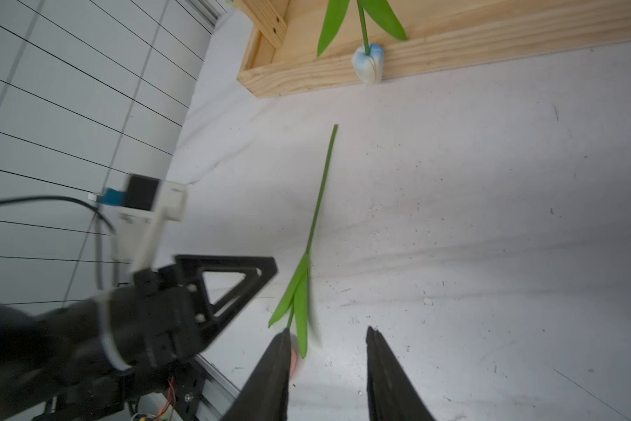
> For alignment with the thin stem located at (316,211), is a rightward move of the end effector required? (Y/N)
N.
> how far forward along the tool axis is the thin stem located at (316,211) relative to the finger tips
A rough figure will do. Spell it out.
Two hundred thirty millimetres.
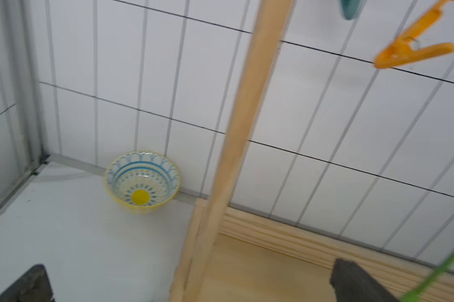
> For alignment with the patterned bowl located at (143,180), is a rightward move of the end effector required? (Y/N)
N.
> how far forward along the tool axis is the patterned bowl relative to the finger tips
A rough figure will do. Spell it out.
Three hundred thirty-five millimetres.
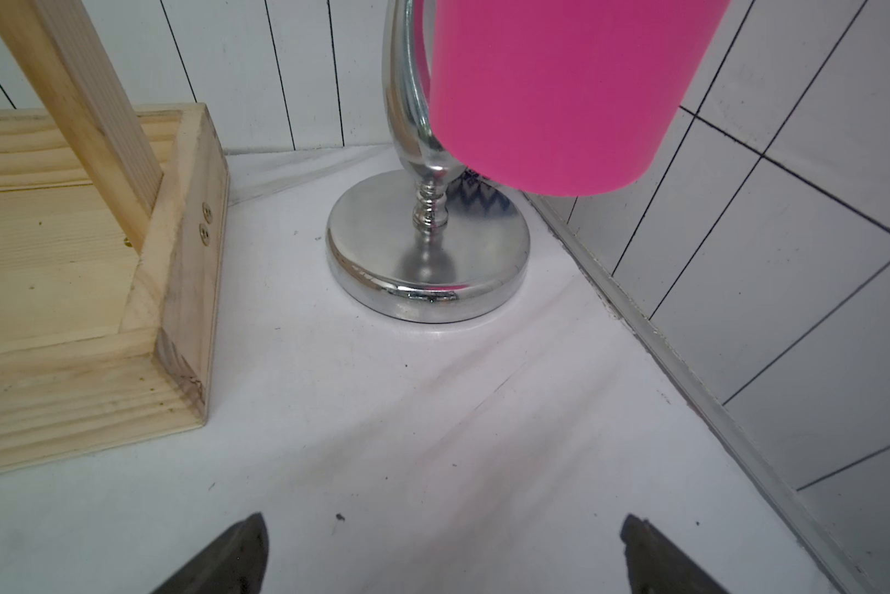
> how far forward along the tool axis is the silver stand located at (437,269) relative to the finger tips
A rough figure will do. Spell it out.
One hundred sixty-four millimetres.
